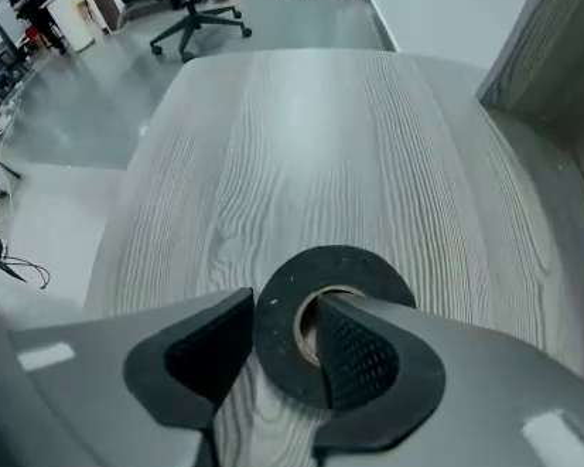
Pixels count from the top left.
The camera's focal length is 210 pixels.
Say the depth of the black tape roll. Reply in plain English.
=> In camera coordinates, the black tape roll has a depth of 113 millimeters.
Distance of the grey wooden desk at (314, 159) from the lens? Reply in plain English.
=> The grey wooden desk at (314, 159) is at a depth of 136 millimeters.
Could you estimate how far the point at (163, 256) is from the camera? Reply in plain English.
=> The camera sees the point at (163, 256) at a depth of 124 millimeters.
